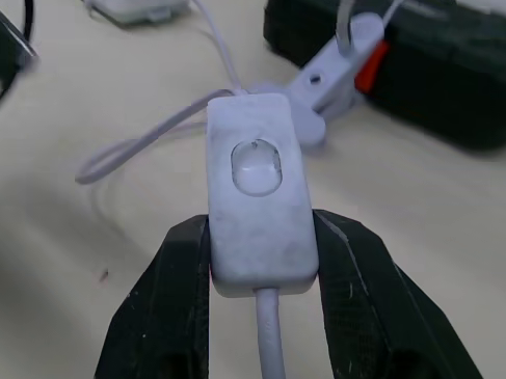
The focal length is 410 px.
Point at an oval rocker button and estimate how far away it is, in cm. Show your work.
Position in the image: (256, 165)
Edge pixels: (232, 170), (280, 165)
Span in the image = √((280 - 232)² + (170 - 165)²) = 48 px
Actual span ≈ 1.2 cm
Distance from the camera = focal length × actual span / span in the image = 410 × 1.2 / 48 = 10.2 cm
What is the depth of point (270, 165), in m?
0.100
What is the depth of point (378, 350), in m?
0.060
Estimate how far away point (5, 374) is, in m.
0.168
